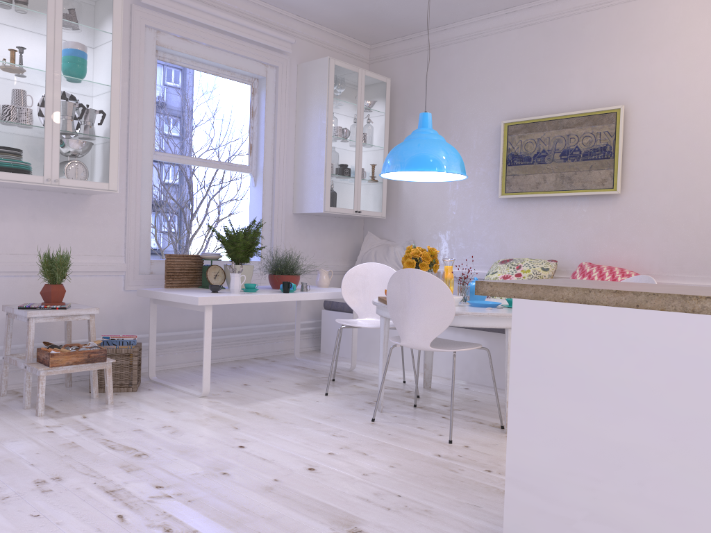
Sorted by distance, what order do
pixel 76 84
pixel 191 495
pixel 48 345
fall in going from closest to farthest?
pixel 191 495, pixel 48 345, pixel 76 84

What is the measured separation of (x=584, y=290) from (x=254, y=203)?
3.98 m

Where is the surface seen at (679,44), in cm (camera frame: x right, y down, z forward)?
(221, -152, 420)

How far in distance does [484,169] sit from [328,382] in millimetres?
2398

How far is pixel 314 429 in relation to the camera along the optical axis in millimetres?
3160

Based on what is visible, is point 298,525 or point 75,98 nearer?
point 298,525

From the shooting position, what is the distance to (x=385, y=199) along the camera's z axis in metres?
5.78

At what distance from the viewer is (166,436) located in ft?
9.68

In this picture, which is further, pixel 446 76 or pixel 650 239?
pixel 446 76

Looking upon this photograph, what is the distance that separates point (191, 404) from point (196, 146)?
223cm

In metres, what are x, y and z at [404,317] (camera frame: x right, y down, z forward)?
(0.25, 0.26, 3.17)

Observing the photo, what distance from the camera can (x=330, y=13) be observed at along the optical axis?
5235 mm

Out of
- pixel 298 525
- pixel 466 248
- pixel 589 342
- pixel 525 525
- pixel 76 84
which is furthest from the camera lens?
pixel 466 248

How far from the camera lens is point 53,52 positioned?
355 centimetres

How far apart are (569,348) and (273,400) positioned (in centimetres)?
236

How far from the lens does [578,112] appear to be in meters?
4.60

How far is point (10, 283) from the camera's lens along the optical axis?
149 inches

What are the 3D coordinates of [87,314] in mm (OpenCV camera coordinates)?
(-1553, 276, 3573)

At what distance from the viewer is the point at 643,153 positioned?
4.35 m

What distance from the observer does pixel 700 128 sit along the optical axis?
13.5ft

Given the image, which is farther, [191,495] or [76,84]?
[76,84]

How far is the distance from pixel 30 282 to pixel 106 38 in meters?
1.59

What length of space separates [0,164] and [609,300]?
321 centimetres
